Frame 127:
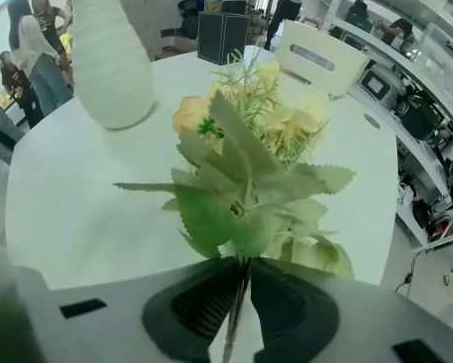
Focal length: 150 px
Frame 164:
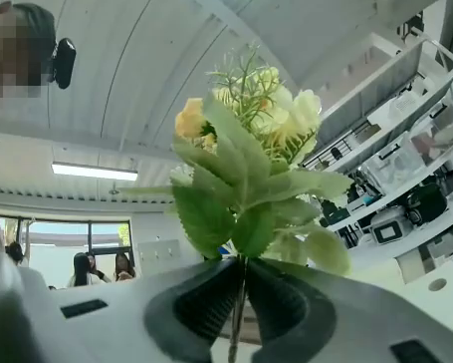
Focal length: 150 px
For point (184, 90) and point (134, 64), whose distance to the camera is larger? point (184, 90)
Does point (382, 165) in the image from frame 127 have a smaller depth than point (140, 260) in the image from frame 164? Yes
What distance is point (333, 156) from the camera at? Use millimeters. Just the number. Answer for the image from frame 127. 186
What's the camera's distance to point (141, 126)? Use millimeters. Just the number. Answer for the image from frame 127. 185
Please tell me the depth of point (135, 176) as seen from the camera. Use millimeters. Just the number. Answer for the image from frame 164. 1991
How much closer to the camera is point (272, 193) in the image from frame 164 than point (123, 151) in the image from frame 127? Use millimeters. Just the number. 64
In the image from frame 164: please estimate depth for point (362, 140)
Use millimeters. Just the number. 967
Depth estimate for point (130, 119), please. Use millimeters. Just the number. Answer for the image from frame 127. 177
